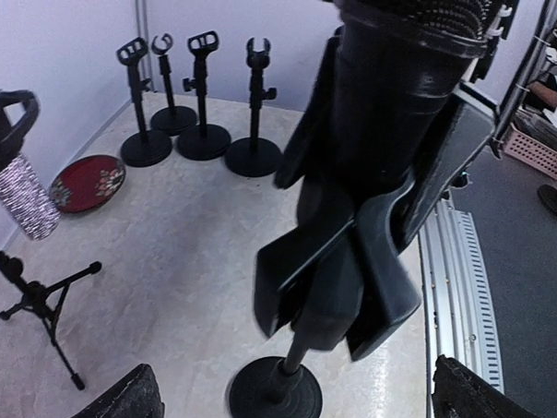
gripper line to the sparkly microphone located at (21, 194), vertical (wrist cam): up by 0.024 m
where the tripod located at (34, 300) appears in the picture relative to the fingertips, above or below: above
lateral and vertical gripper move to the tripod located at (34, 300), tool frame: left by 0.316 m, down by 0.132 m
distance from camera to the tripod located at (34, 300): 0.303 m
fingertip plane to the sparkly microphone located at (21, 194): 0.114 m
